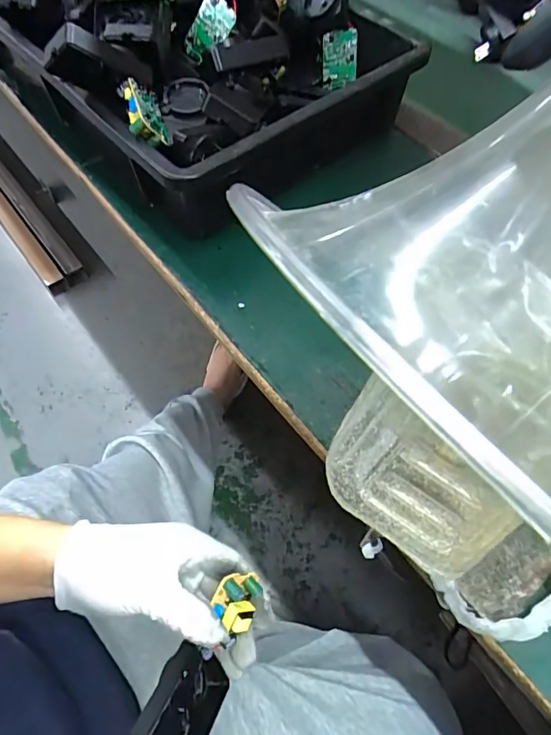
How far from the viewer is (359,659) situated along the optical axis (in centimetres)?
52.8

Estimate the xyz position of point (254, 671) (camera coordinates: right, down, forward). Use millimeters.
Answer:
(-21, 294, 450)

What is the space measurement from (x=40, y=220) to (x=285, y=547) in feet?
3.69

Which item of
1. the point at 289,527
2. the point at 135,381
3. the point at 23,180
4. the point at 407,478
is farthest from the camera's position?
the point at 23,180

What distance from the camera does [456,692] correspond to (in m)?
0.84

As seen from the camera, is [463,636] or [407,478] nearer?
[407,478]

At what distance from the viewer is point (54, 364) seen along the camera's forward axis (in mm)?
1157

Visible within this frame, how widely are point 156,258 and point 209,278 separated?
49 millimetres

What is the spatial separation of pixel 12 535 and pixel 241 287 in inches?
9.54

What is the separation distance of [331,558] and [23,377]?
0.84 meters

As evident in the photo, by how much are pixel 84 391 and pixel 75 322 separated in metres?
0.22

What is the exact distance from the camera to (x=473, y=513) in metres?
0.14

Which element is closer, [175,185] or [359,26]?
[175,185]

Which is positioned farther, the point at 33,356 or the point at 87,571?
the point at 33,356

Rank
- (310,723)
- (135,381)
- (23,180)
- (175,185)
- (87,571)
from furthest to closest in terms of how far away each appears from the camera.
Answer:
(23,180) → (135,381) → (310,723) → (175,185) → (87,571)

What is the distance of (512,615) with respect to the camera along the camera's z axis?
10.07 inches

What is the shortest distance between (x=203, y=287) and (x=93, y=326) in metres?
1.01

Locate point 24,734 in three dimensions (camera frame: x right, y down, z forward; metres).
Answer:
(-0.155, 0.226, 0.288)

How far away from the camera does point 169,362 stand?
1.08m

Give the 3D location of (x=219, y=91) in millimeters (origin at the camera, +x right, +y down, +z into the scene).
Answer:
(-44, -217, 366)

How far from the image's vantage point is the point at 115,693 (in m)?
0.35

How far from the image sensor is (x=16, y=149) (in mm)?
1518

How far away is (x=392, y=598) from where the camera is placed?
913 millimetres
